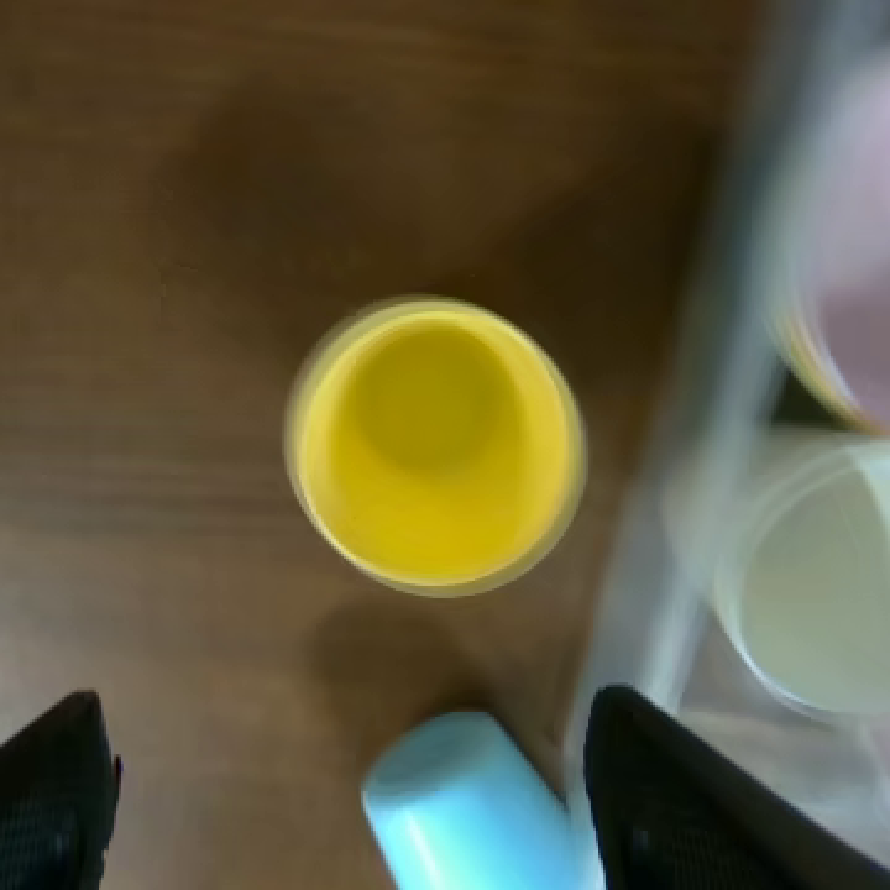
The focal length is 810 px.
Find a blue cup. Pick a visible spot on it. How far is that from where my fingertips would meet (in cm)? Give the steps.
Where the fingertips would meet: pixel (351, 732), depth ≈ 9.5 cm
Blue cup: pixel (468, 819), depth ≈ 27.6 cm
Ahead = object depth - fingertip depth = 27.6 - 9.5 = 18.1 cm
Right of the fingertips ≈ 3.8 cm
Down from the fingertips ≈ 9.5 cm
Total distance = √(ahead² + right² + down²) = √(18.1² + 3.8² + 9.5²) = 20.8 cm
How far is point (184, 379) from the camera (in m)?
0.301
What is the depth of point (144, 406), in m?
0.304
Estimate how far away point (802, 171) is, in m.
0.262
